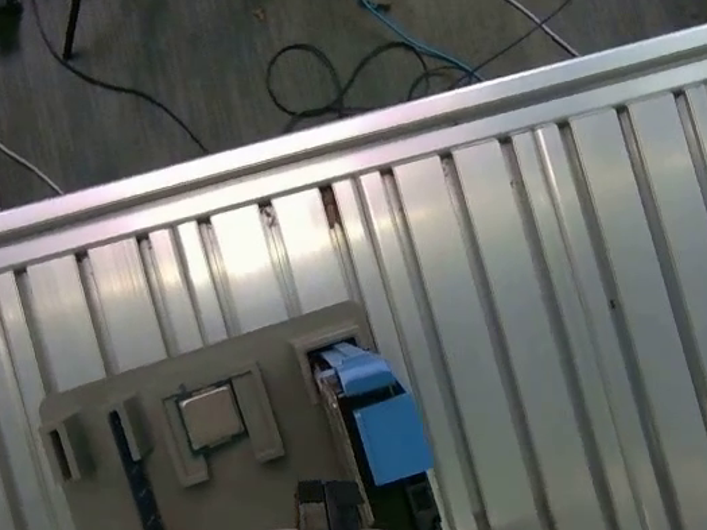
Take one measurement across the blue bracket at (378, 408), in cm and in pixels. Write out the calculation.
Physical size ≈ 2.0 cm
Endpoints: (356, 420), (408, 393)
Size in the image = sqrt((408 - 356)^2 + (420 - 393)^2) = 59 px
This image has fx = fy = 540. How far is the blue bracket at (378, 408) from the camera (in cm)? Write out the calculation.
Distance from the camera = focal length * physical size / size in the image = 540 * 2.0 / 59 = 18.3 cm
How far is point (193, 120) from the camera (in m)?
1.191
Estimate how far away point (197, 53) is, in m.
1.193
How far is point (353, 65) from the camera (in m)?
1.200
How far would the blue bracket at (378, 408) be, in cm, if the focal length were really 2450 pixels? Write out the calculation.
Distance from the camera = focal length * physical size / size in the image = 2450 * 2.0 / 59 = 83.1 cm
